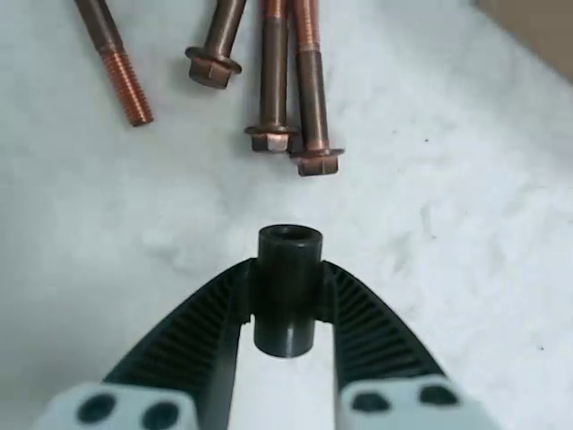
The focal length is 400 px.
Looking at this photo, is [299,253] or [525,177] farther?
[525,177]

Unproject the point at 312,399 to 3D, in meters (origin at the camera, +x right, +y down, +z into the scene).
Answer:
(0.008, 0.082, 0.182)

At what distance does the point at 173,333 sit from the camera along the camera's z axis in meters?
0.10

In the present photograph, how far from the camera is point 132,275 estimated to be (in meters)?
0.17

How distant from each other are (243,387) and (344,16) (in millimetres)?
160

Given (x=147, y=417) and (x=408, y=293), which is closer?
(x=147, y=417)

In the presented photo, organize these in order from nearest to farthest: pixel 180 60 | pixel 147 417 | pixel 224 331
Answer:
pixel 147 417, pixel 224 331, pixel 180 60

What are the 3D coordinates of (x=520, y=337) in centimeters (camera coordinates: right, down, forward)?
(10.1, 5.5, 18.2)

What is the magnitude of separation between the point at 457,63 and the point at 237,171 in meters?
0.10

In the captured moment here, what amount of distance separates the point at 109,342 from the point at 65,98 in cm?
10.1

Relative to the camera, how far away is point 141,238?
16.6 cm

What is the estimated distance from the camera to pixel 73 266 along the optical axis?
6.56 inches

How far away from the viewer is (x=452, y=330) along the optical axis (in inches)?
7.07

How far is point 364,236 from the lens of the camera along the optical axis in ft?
0.56

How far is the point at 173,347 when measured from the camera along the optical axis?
0.09 meters

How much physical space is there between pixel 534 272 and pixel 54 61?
0.708 ft

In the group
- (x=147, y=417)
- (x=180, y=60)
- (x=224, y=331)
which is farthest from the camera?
(x=180, y=60)

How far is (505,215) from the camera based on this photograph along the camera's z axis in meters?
0.17

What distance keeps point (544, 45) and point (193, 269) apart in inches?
6.30

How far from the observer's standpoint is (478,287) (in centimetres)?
17.8

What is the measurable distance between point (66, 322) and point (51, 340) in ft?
0.04

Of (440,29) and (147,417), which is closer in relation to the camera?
(147,417)

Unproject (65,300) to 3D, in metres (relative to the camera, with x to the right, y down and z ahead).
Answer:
(-0.095, 0.035, 0.169)
